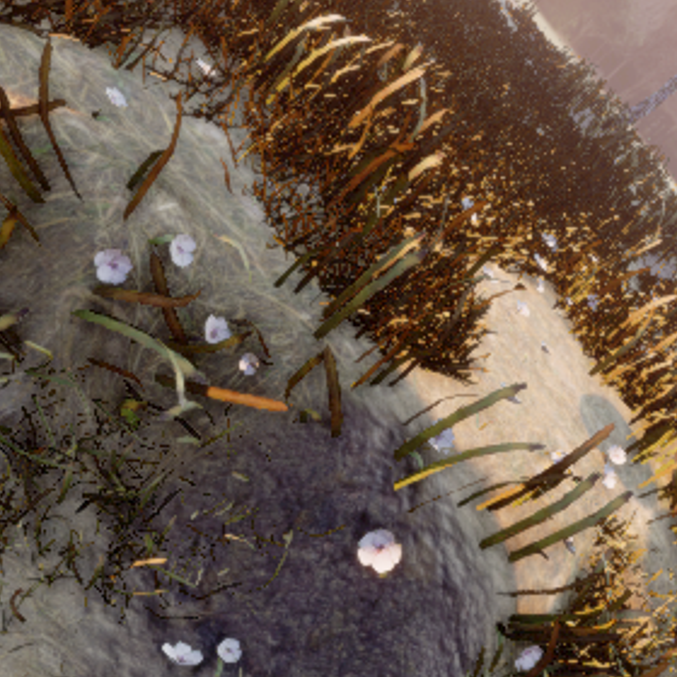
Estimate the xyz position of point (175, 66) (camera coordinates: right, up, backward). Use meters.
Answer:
(-1.11, 1.94, -6.35)

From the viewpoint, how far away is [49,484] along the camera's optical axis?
4977mm

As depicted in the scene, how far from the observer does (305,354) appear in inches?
221

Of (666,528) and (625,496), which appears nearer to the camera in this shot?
(625,496)

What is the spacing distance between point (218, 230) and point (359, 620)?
9.40ft

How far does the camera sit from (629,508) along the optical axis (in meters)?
7.91

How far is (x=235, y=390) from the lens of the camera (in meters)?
5.49

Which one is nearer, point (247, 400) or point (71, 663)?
point (71, 663)

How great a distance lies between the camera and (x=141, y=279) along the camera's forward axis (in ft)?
17.3

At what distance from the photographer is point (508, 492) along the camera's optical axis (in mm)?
5668

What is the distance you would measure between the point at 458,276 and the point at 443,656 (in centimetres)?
388

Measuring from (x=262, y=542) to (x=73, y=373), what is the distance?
1.53 m

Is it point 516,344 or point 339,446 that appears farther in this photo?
point 516,344

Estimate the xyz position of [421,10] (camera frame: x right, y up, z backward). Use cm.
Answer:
(169, 592, -1509)

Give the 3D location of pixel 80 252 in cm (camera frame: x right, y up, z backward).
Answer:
(-145, 46, -505)

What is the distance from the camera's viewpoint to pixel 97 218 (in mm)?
5148

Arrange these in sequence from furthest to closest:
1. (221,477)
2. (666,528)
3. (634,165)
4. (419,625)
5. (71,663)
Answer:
(634,165), (666,528), (221,477), (419,625), (71,663)

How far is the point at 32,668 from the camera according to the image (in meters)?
4.10

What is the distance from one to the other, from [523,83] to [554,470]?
14983 mm

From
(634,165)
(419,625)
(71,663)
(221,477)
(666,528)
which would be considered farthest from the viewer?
(634,165)

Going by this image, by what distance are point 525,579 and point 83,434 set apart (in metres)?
3.38

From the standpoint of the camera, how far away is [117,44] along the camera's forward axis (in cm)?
654

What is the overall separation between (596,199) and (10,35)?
1166 cm
